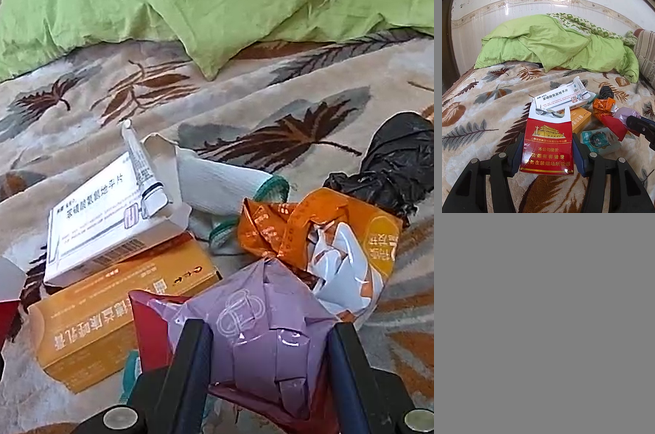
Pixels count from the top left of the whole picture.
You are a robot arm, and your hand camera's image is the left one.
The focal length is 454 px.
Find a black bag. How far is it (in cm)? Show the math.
Location: (403, 155)
Endpoints: (368, 147), (430, 193)
Span in the image = √((430 - 368)² + (193 - 147)²) = 77 px
Actual span ≈ 4.4 cm
Distance from the camera = focal length · actual span / span in the image = 454 · 4.4 / 77 = 25.9 cm
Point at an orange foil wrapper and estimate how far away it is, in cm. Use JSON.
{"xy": [326, 236], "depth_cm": 18.5}
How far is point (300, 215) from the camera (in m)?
0.19
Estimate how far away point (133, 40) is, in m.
0.54
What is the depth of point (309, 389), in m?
0.11
